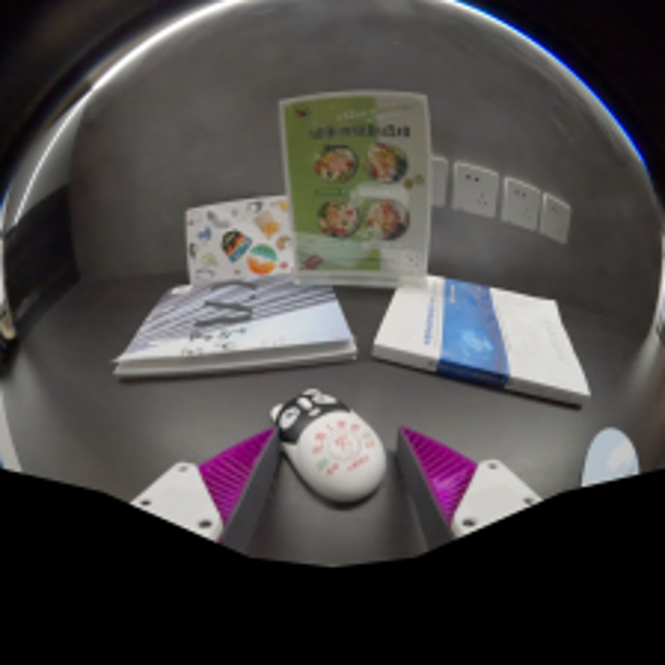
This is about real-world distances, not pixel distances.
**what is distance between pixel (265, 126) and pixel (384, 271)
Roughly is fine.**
34 centimetres

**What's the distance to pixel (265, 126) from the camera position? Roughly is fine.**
34 centimetres

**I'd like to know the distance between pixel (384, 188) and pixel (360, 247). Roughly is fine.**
10 centimetres

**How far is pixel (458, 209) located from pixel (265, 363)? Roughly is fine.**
40 centimetres

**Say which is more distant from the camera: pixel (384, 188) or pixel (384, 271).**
Pixel (384, 271)

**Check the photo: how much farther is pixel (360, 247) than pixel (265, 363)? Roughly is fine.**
11 centimetres

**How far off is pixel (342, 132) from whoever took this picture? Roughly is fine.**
28 centimetres

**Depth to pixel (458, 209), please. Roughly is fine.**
38 centimetres

